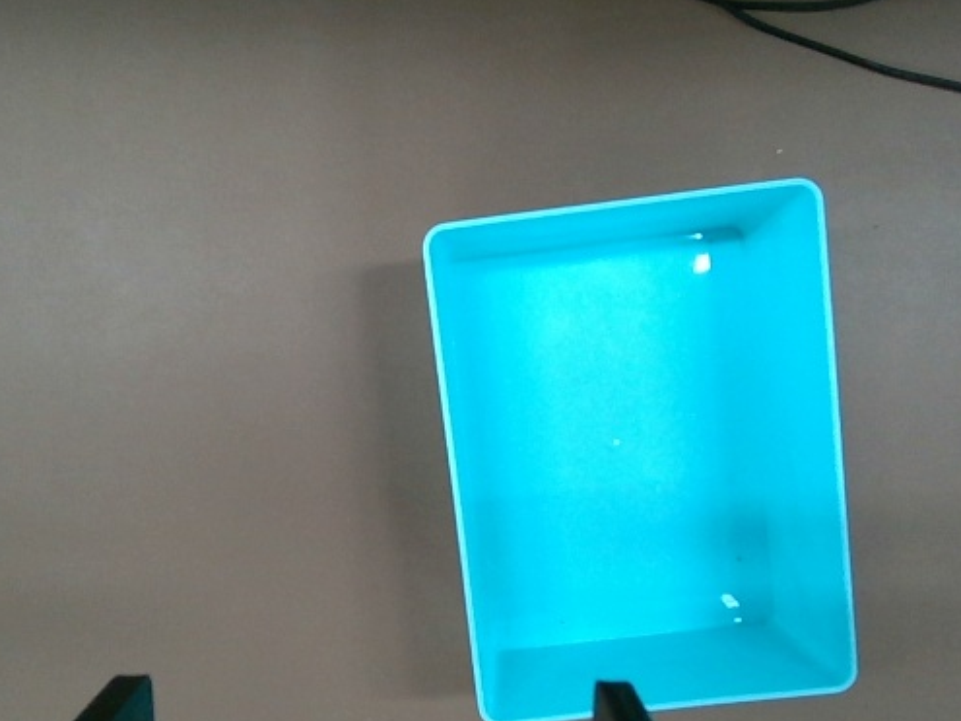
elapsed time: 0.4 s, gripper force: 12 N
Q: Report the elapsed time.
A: 0.4 s
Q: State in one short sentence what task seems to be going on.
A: No clear task can be made out, though the gripper is positioned over a surface with an empty blue bin.
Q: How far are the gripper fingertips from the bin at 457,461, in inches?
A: 12.7 inches
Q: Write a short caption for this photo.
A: Empty blue bin on a brown surface
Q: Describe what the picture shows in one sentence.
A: An empty bright blue rectangular bin sits on a plain brownish-grey surface, with a black cable at the top right and two dark gripper fingertips at the bottom edge.
